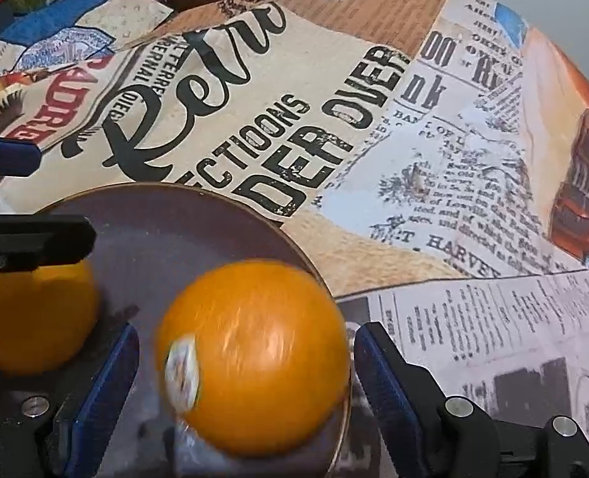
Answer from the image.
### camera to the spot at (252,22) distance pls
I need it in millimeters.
approximately 339 millimeters

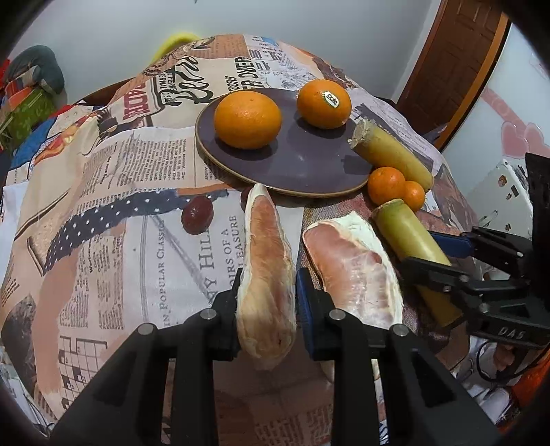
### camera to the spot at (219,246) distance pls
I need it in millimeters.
approximately 132 millimeters

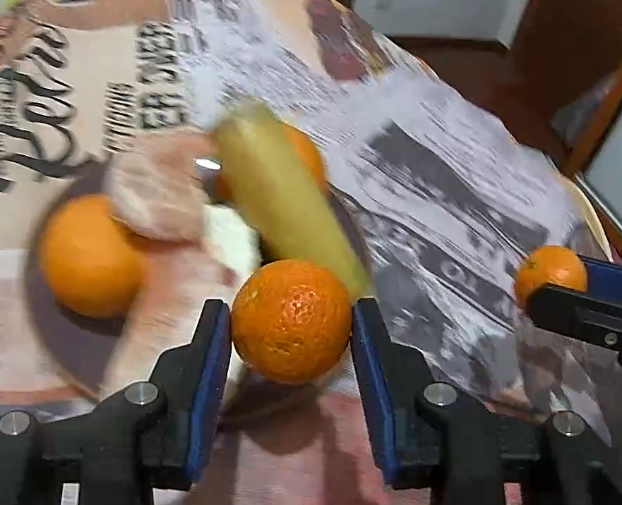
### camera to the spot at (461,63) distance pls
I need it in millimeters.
approximately 1930 millimeters

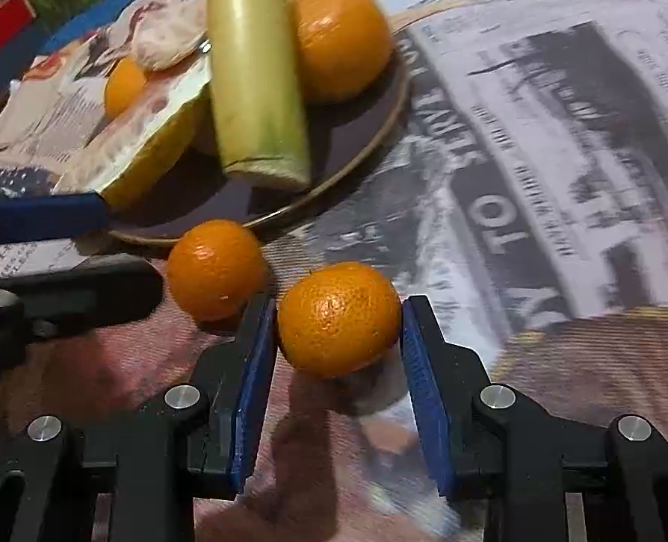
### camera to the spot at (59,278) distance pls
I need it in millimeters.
approximately 106 millimeters

